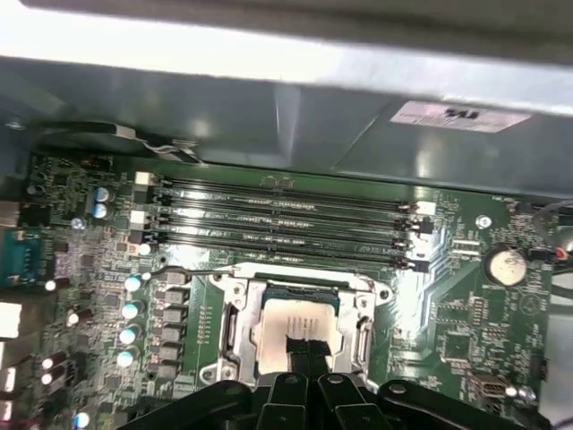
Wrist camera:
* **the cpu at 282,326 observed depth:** 0.195 m
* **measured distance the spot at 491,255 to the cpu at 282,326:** 0.125 m
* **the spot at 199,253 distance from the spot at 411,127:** 0.139 m
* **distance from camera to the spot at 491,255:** 0.199 m
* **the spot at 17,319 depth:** 0.173 m
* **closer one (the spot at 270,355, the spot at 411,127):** the spot at 411,127
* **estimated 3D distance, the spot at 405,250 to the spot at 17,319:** 0.203 m
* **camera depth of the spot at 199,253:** 0.203 m
